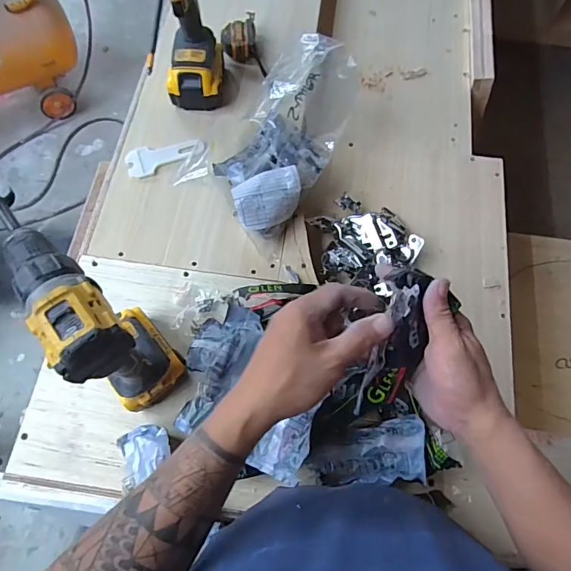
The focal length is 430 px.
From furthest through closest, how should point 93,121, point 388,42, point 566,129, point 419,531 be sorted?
point 93,121 → point 566,129 → point 388,42 → point 419,531

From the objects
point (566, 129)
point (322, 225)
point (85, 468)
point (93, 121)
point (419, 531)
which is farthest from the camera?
point (93, 121)

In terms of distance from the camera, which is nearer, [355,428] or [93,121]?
[355,428]

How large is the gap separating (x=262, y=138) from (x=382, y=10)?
48.3 centimetres

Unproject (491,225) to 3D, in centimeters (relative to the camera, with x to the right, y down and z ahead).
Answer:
(32.9, -9.6, 68.4)

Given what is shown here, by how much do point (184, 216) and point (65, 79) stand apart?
1.559m

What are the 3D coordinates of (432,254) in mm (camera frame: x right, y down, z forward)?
(232, -49, 680)

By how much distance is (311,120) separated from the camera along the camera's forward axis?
69.2cm

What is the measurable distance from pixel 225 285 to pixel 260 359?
260 millimetres

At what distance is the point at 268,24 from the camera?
2.595ft

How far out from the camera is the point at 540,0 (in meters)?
1.807

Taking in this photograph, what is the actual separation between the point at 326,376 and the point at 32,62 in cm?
174.2

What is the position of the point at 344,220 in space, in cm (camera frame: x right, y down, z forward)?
(9.2, -10.1, 67.0)

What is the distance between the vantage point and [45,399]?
1.771ft

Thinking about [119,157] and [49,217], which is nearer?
[119,157]

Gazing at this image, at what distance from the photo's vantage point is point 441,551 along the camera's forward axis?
30.6 centimetres

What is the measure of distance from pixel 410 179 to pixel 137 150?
17.52 inches

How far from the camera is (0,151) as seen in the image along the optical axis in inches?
70.61

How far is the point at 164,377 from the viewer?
496 mm

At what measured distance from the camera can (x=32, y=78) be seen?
155.2 cm

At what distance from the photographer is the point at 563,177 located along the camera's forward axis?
159.8 cm

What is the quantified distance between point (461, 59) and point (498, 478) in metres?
0.763
